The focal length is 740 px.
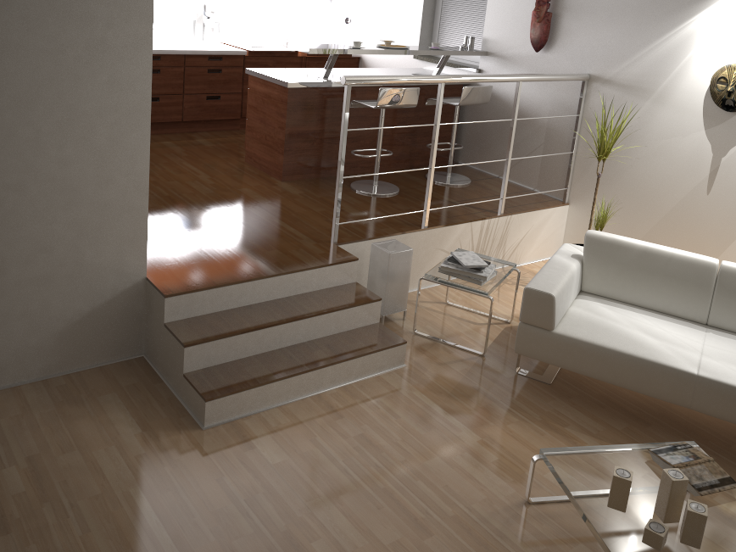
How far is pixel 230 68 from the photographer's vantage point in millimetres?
6938

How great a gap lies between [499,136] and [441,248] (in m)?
1.69

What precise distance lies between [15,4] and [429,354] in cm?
283

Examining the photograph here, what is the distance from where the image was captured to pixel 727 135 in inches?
191

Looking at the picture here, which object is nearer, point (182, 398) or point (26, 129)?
point (26, 129)

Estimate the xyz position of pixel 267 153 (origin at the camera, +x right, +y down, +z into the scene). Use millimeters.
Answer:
(-807, -979, 5876)

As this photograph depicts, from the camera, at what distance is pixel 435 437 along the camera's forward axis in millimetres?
3700

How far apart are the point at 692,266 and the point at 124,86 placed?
3.18 m

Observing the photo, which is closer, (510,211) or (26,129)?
(26,129)

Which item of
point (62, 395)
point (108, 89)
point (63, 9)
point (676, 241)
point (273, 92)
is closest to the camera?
point (63, 9)

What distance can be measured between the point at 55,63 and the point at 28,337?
134cm

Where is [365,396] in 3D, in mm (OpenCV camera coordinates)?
(-16, 604, 3966)

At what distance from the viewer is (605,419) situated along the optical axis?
4.00 m

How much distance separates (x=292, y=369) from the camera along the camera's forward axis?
384 centimetres

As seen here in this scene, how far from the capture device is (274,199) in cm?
534

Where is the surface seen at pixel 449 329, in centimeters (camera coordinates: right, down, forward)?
(51, 32, 475)

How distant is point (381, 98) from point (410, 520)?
3.10m

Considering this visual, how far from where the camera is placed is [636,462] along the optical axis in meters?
3.25

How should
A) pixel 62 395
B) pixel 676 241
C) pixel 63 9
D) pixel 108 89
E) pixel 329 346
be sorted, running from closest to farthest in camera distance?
1. pixel 63 9
2. pixel 108 89
3. pixel 62 395
4. pixel 329 346
5. pixel 676 241

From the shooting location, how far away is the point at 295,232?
476 centimetres

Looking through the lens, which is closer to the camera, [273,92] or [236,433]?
[236,433]

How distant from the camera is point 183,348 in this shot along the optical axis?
12.0ft

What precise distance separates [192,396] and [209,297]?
0.53m
